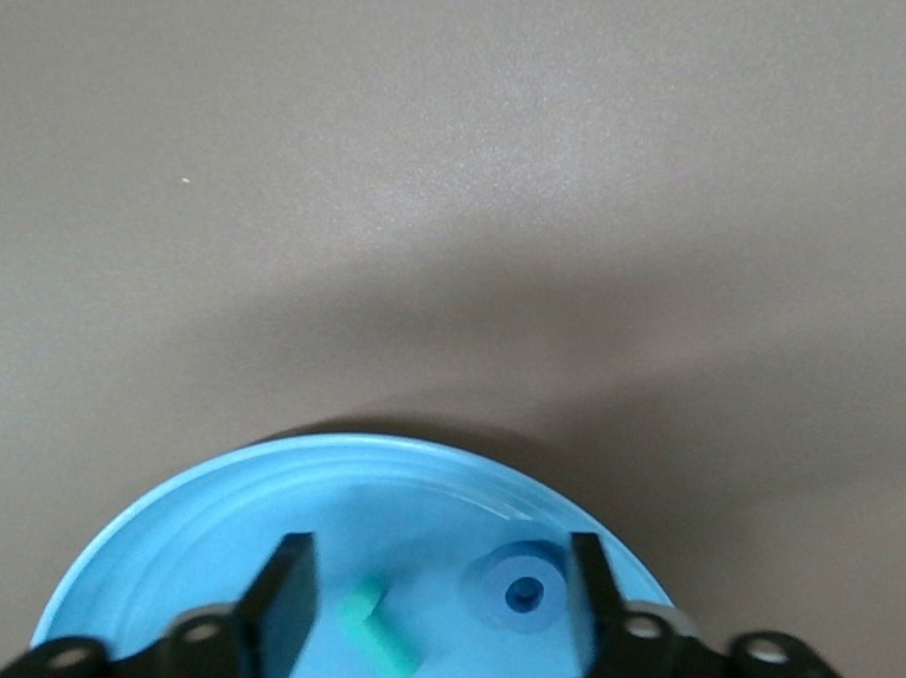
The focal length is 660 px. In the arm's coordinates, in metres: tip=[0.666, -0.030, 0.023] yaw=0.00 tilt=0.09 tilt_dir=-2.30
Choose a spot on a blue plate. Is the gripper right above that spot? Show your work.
Blue plate: pixel (463, 539)
Spot straight below the gripper: (449, 522)
Gap right in the image ≈ 0.004 m
Gap up in the image ≈ -0.006 m
Image right, in the arm's axes = (cos(yaw), sin(yaw)) = (cos(0.00), sin(0.00)) = (1.000, 0.000)
Image up, in the arm's axes = (-sin(yaw), cos(yaw)) = (0.000, 1.000)
Move = gap right × image right + gap up × image up = 0.004 × (1.000, 0.000) + (-0.006) × (0.000, 1.000) = (0.004, -0.006) m
Target = tip + move = (0.666, -0.030) + (0.004, -0.006) = (0.670, -0.036) m
Distance to move = √(0.004² + (-0.006)²) = 0.007 m
Lined up (within 0.02 m)? 0.007 < 0.02, so yes
